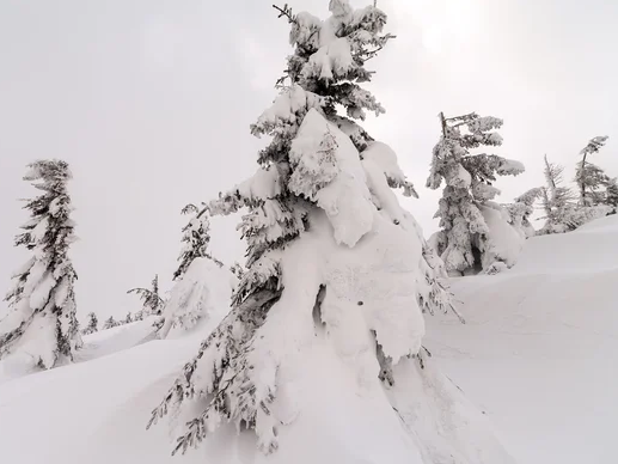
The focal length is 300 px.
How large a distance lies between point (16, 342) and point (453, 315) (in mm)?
19690

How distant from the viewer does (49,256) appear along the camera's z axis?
576 inches

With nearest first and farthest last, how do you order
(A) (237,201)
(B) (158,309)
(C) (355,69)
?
1. (A) (237,201)
2. (C) (355,69)
3. (B) (158,309)

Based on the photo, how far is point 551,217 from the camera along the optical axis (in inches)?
1035

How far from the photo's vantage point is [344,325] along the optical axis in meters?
5.49

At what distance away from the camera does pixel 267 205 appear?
5.85 meters

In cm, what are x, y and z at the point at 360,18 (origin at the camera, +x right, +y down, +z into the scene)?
(119, -500, 720)

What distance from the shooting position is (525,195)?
16461 millimetres

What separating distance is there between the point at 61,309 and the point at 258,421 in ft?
50.6

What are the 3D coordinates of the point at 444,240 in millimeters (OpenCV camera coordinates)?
(7144, 486, 16479)

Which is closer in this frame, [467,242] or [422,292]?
[422,292]

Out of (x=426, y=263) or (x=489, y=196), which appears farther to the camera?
(x=489, y=196)

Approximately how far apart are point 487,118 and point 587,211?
14437 mm

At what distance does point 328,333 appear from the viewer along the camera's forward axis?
5680 mm

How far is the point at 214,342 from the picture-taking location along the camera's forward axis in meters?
5.55

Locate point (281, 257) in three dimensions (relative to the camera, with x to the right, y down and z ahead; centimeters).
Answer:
(-57, 53, 614)

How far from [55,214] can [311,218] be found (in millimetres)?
15366

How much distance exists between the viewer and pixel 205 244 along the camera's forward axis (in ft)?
69.2

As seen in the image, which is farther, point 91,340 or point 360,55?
point 91,340

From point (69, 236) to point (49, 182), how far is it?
2.94m

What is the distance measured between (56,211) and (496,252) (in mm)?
21491

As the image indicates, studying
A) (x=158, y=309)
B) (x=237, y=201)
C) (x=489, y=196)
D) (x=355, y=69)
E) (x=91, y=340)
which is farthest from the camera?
(x=158, y=309)

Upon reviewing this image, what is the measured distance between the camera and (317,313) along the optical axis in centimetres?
608
